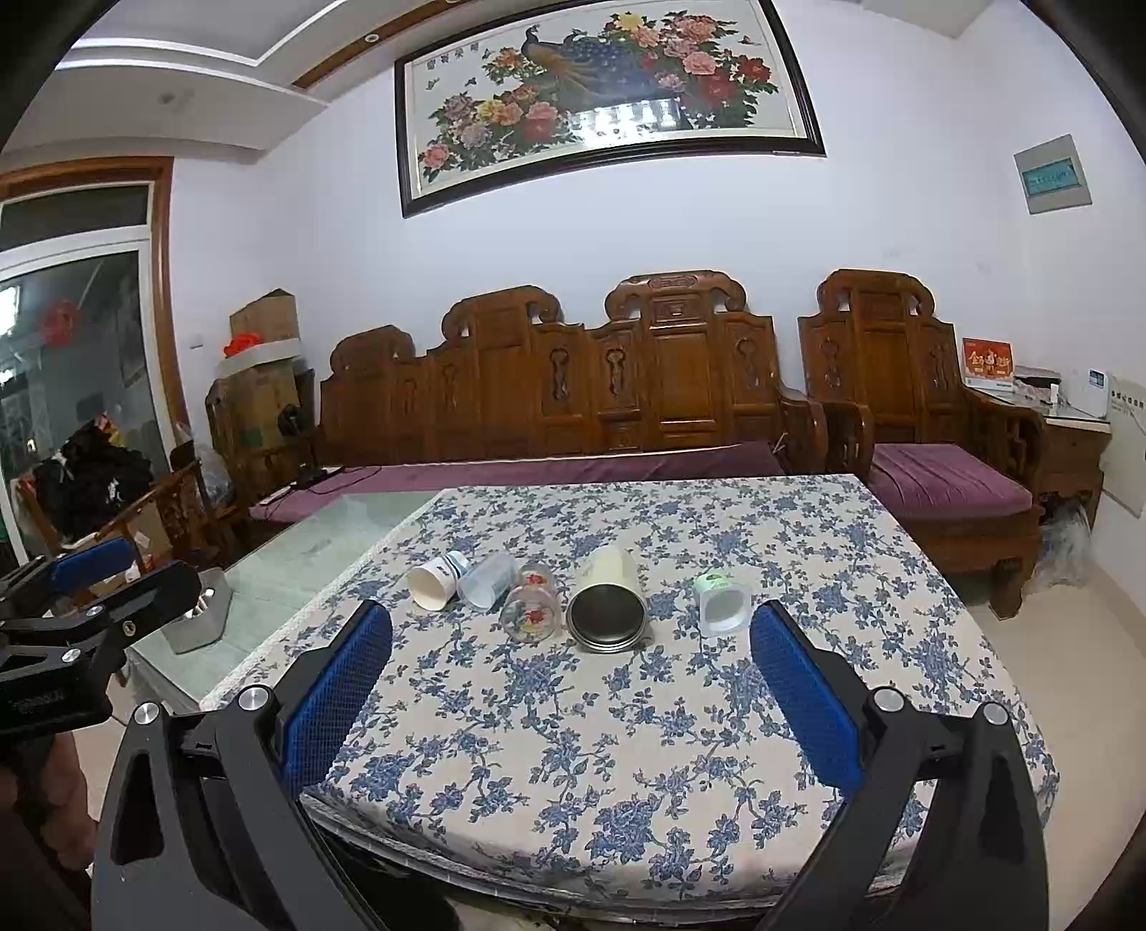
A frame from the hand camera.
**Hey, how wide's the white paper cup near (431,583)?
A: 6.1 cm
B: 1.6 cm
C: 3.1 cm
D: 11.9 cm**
A

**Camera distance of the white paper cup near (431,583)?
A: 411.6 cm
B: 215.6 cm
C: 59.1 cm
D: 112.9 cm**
C

